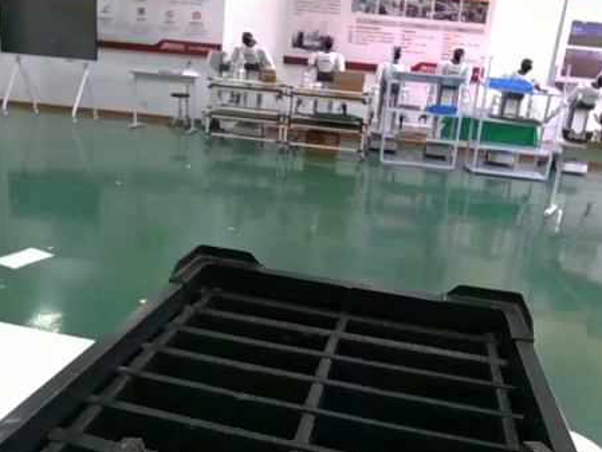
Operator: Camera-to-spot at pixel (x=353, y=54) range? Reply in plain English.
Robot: The camera depth at the spot at pixel (x=353, y=54) is 19.7 feet.
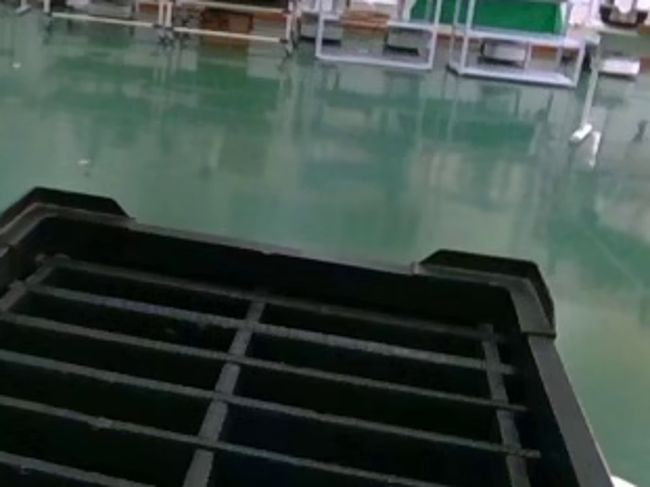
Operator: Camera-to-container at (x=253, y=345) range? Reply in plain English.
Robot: The camera depth at the container at (x=253, y=345) is 1.6 feet.
